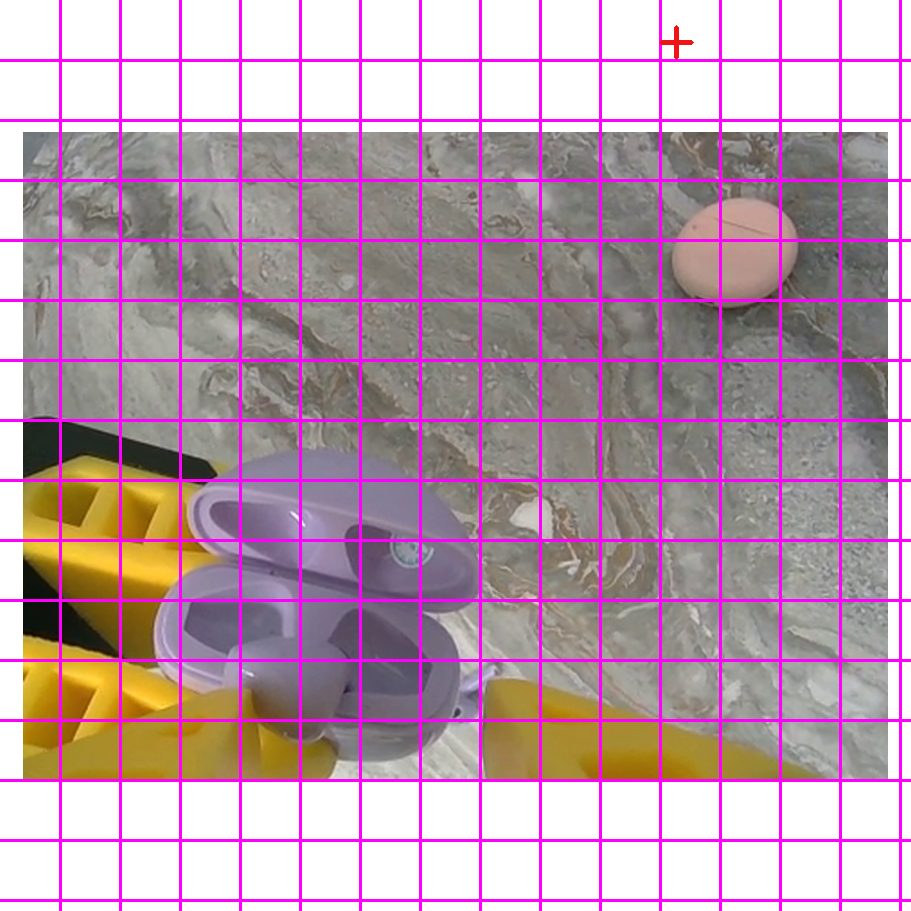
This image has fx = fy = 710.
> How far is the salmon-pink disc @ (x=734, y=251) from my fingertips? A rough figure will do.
29 cm.
